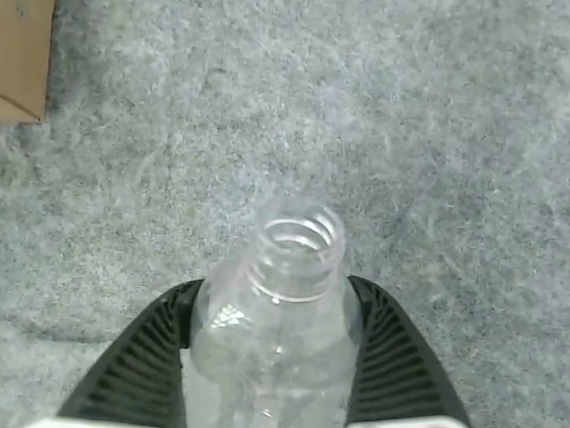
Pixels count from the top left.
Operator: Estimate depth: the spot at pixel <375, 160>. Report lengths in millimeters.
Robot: From where the picture was taken, the spot at pixel <375, 160> is about 193 mm away.
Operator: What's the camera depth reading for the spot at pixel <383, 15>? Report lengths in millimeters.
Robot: In camera coordinates, the spot at pixel <383, 15> has a depth of 199 mm.
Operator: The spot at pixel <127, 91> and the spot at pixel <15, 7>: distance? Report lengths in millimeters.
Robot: The spot at pixel <127, 91> and the spot at pixel <15, 7> sit about 50 mm from each other.
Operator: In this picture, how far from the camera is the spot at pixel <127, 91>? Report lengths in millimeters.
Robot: The estimated depth of the spot at pixel <127, 91> from the camera is 198 mm.
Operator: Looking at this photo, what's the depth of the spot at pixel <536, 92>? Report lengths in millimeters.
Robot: In camera coordinates, the spot at pixel <536, 92> has a depth of 195 mm.
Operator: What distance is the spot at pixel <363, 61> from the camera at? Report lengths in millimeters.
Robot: From the viewpoint of this photo, the spot at pixel <363, 61> is 197 mm away.
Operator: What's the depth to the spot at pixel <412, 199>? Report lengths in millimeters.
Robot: The spot at pixel <412, 199> has a depth from the camera of 192 mm.
